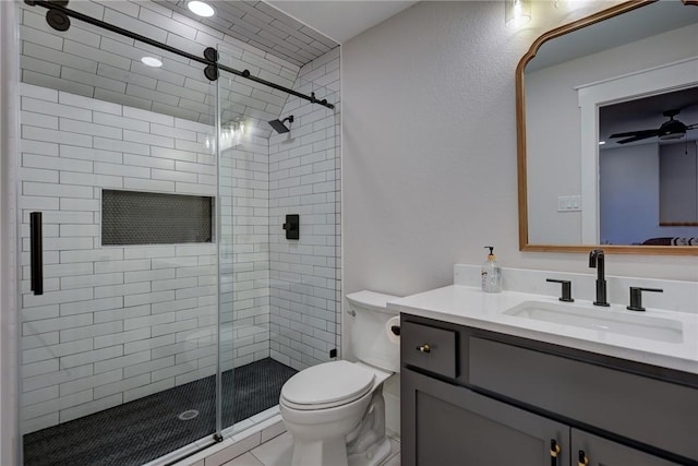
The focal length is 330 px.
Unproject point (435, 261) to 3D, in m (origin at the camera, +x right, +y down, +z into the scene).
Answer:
(0.48, 0.16, 1.84)

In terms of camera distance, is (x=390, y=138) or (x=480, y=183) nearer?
(x=480, y=183)

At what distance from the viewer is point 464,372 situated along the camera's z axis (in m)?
1.10

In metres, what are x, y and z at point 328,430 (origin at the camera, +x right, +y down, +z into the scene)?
(-0.09, 0.85, 1.44)

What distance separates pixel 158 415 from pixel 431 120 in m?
2.37

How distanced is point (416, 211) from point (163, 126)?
183cm

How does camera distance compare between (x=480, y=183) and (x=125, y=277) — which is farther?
(x=125, y=277)

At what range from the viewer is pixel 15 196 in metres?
1.32

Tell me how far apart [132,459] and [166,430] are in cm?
23

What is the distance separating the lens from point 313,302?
2498 mm

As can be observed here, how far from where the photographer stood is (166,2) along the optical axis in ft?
6.15

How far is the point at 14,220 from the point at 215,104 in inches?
48.3

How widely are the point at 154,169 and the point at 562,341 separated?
2471 millimetres

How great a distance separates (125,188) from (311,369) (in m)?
1.66

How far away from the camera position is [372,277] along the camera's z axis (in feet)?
7.11

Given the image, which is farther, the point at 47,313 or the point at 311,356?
the point at 311,356

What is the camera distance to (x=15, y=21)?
54.4 inches

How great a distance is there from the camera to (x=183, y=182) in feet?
7.91

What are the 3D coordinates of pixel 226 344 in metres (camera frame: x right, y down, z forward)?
(-0.76, 0.69, 2.06)

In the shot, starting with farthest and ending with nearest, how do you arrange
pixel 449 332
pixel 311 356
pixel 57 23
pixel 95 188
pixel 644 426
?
pixel 311 356, pixel 95 188, pixel 57 23, pixel 449 332, pixel 644 426

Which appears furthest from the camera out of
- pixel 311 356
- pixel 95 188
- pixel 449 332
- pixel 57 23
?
pixel 311 356

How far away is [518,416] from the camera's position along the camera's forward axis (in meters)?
0.98

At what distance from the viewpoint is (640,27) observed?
1.26 meters
